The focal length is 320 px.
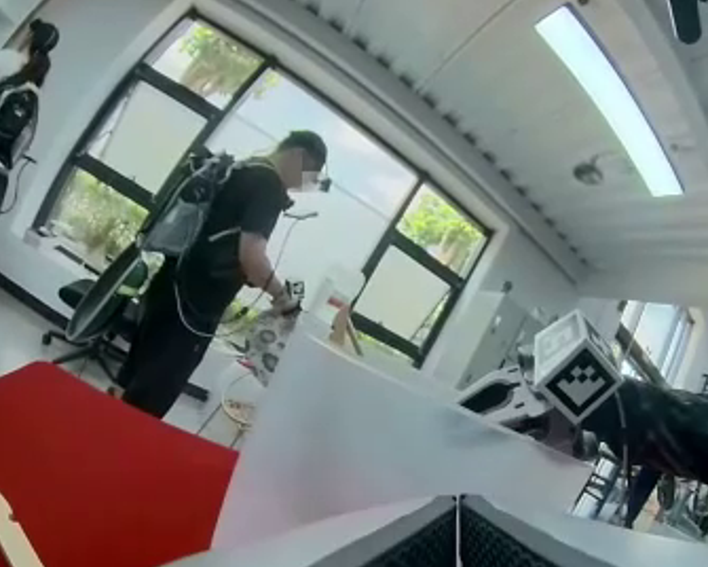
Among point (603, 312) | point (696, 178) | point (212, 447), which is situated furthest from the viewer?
point (603, 312)

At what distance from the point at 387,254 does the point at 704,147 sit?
8.519 ft

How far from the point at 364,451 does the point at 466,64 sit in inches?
102.08

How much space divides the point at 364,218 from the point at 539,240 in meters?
1.842

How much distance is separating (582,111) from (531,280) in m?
1.937

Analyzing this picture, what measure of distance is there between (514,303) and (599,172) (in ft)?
4.357

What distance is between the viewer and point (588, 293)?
3090 millimetres

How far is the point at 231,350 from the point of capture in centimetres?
260.5

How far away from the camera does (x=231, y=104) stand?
2.729 metres

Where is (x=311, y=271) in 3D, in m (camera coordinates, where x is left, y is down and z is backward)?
(0.373, -0.103, -2.960)

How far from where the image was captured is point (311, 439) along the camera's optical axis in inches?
8.58

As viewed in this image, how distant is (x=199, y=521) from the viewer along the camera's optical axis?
0.989 ft

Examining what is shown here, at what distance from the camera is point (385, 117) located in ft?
8.823

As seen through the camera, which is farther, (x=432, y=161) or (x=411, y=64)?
(x=432, y=161)

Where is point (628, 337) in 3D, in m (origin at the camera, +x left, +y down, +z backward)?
(-4.296, 0.750, -3.802)

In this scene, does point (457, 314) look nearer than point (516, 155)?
No

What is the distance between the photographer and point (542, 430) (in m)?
0.258

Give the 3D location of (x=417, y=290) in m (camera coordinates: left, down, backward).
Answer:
(-0.619, 0.067, -3.181)

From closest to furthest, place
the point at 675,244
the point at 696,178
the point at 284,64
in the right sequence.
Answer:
the point at 696,178 → the point at 675,244 → the point at 284,64

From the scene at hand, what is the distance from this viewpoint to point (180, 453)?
0.411 m

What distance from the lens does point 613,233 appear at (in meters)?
2.412

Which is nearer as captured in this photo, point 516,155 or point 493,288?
point 516,155

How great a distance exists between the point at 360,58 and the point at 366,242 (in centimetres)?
158.0
